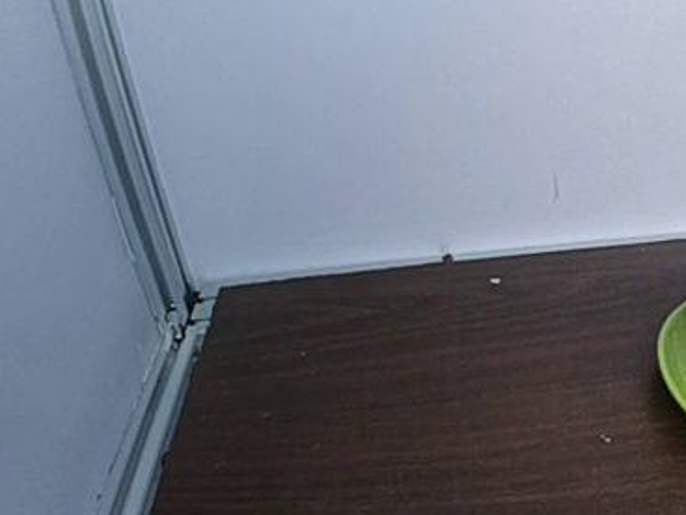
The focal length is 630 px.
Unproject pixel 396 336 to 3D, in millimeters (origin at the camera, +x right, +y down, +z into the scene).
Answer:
(34, 50, 392)

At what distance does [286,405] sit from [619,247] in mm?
277

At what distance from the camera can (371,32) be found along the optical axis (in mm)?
413

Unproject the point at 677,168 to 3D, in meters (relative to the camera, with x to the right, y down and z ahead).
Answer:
(0.264, -0.074, 0.448)

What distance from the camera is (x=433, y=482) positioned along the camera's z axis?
286mm

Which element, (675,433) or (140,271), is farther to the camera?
(140,271)

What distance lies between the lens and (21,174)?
314 mm

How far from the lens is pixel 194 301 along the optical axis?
495 millimetres

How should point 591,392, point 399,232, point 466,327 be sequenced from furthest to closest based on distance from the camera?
point 399,232 > point 466,327 > point 591,392

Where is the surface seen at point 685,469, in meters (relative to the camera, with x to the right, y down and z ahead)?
(0.168, 0.099, 0.262)

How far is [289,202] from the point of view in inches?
18.63

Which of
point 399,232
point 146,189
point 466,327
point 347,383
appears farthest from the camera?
point 399,232

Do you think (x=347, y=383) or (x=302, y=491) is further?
(x=347, y=383)

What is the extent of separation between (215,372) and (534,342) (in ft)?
0.655

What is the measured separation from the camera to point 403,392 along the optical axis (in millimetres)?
346

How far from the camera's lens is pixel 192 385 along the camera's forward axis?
0.380m

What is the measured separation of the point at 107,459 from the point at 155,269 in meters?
0.163

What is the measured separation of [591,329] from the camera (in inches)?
14.48

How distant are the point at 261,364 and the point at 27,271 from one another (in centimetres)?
15.6

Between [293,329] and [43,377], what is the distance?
169 mm

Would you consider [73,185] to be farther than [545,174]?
No

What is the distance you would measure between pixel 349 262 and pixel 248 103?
14.4cm

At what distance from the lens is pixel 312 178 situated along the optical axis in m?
0.464
